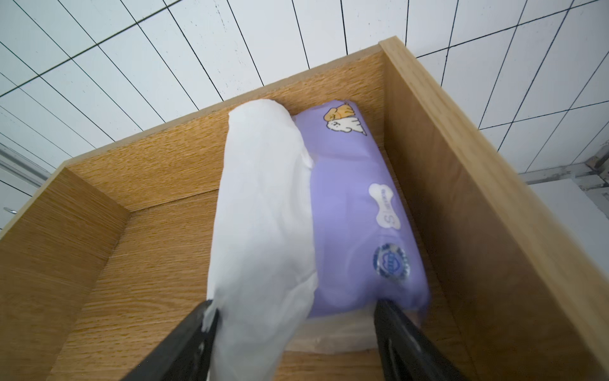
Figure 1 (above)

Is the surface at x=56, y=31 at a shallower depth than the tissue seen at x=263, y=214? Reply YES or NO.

NO

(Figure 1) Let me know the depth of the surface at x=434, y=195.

The camera is 10.4 centimeters from the surface at x=434, y=195.

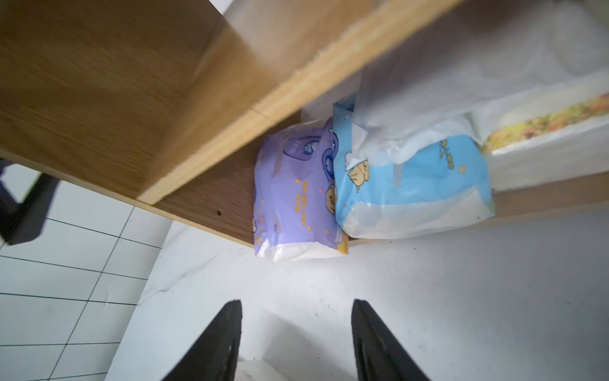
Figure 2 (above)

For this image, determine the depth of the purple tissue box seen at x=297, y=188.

It's roughly 19.9 centimeters from the lens.

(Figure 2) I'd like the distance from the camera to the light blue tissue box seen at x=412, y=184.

13.7 centimeters.

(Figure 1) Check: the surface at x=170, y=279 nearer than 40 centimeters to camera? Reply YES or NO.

YES

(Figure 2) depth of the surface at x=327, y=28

The camera is 7.5 centimeters from the surface at x=327, y=28.

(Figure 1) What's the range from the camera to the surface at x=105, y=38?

The depth is 31.4 centimeters.

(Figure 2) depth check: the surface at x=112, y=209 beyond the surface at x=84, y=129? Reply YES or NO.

YES

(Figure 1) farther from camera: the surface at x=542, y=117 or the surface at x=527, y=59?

the surface at x=542, y=117

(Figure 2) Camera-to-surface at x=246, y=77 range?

The surface at x=246, y=77 sits about 11.2 centimeters away.

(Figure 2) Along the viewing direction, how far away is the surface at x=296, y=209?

Estimated at 19.2 centimeters.

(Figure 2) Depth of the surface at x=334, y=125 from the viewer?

Close to 19.1 centimeters.

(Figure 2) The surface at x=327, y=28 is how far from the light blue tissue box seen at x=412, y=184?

~10.1 centimeters

